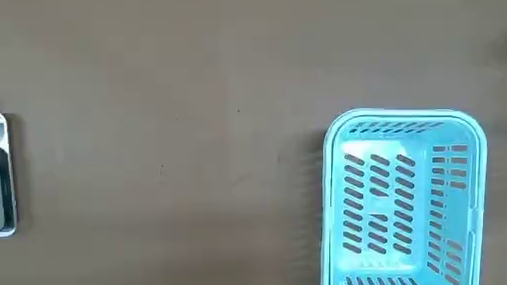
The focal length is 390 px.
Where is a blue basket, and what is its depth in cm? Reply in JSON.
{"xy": [405, 171], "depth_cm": 62.8}
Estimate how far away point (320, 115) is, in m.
0.623
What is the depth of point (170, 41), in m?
0.617
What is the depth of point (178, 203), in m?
0.645
